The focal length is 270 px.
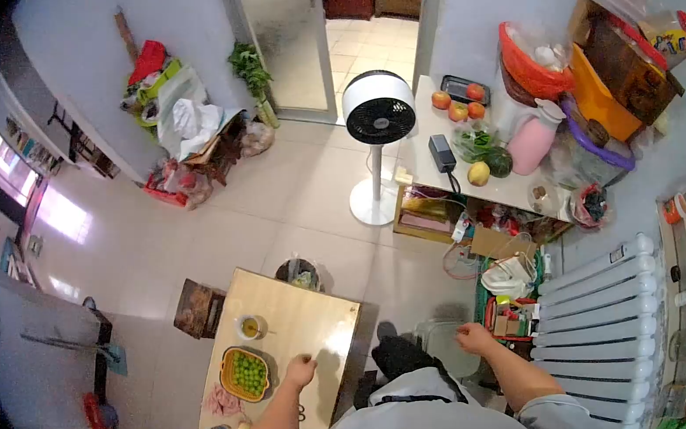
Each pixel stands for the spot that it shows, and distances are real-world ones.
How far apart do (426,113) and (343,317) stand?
812mm

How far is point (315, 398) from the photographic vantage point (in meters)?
0.741

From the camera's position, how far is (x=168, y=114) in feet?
4.228

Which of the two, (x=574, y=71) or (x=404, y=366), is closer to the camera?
(x=574, y=71)

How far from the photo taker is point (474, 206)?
114.1 centimetres

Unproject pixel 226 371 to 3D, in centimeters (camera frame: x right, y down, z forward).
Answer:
(-40.7, 52.0, 74.0)

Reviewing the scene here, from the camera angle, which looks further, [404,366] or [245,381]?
[404,366]

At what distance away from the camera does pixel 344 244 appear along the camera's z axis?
4.798ft

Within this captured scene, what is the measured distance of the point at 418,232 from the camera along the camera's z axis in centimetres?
140.1

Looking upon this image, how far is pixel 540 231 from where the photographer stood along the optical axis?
100.5 cm

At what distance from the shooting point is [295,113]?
183.6 cm

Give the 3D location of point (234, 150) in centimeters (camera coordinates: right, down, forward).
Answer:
(-76.5, -44.1, 175.0)

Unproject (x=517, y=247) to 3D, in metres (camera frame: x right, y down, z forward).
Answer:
(0.818, 0.153, 1.077)

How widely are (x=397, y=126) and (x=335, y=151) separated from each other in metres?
0.881

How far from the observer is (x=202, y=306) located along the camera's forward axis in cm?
117.3

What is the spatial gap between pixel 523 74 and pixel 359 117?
1.799 ft

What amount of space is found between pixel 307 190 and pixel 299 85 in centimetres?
70.1

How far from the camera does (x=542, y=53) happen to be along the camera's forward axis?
55.3 centimetres

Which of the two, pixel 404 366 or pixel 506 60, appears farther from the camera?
pixel 404 366

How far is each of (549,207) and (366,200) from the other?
973 mm

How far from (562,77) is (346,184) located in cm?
125.9
